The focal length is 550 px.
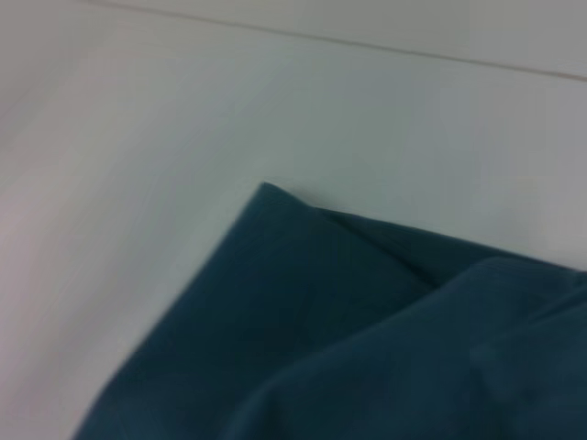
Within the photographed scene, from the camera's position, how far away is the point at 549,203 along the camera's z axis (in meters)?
0.27

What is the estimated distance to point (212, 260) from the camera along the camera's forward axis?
29.3cm

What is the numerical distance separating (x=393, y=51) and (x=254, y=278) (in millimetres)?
178

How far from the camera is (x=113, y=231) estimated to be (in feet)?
1.12

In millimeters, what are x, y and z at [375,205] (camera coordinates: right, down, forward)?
(42, -9, 299)

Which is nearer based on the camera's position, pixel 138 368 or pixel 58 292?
pixel 138 368

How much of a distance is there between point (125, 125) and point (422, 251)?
0.770 feet

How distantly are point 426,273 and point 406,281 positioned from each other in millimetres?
10

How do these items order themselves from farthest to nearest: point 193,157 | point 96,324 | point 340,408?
point 193,157
point 96,324
point 340,408

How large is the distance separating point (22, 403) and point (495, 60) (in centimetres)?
32.5

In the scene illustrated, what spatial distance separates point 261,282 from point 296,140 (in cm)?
10.2

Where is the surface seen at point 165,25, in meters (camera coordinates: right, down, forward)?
(-0.105, -0.156, 0.442)

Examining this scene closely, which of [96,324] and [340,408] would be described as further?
[96,324]

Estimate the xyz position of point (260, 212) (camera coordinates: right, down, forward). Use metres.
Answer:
(-0.021, -0.006, 0.308)

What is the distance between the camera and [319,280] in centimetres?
27.5

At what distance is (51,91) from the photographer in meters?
0.44

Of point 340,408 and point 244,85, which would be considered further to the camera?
point 244,85

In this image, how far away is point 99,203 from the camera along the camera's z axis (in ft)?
1.18

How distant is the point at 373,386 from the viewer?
0.21m

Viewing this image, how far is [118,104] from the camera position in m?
0.41

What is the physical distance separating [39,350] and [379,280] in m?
0.19

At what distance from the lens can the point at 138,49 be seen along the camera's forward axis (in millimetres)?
436

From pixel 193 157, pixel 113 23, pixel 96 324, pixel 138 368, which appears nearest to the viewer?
pixel 138 368
